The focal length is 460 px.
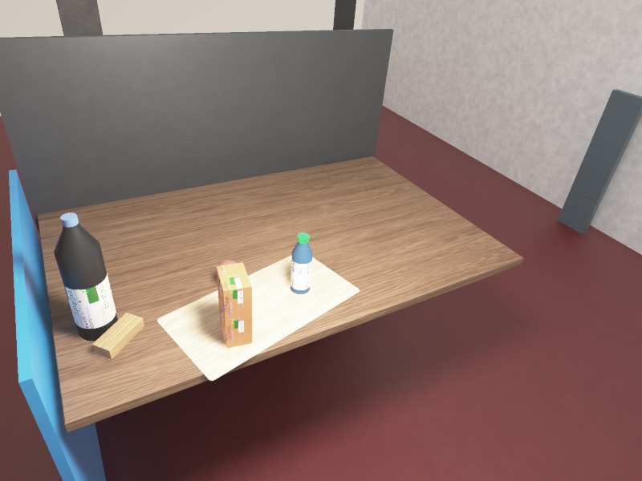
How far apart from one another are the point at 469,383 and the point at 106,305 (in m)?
1.758

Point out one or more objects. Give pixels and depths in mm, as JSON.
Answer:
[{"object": "block", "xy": [118, 336], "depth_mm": 1043}, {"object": "bottle", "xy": [84, 279], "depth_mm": 966}, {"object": "box", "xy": [235, 305], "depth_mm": 1008}]

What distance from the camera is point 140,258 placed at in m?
1.332

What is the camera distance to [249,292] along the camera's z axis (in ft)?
3.284

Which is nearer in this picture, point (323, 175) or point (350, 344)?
point (323, 175)

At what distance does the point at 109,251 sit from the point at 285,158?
77.9 cm

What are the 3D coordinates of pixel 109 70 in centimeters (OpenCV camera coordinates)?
(-63.1, -50.9, 136.8)

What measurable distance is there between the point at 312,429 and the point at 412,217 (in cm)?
99.7

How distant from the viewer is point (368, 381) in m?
2.170

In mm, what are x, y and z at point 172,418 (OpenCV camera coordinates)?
(-627, 752, 1931)

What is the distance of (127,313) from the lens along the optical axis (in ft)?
3.627

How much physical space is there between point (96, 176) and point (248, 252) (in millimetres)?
585

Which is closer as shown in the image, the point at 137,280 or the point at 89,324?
the point at 89,324

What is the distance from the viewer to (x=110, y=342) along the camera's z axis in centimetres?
102.5

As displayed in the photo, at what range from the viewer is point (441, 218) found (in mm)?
1654

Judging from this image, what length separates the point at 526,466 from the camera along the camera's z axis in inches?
73.58

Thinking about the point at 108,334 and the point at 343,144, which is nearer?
the point at 108,334

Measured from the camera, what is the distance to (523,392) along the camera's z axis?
2.182m
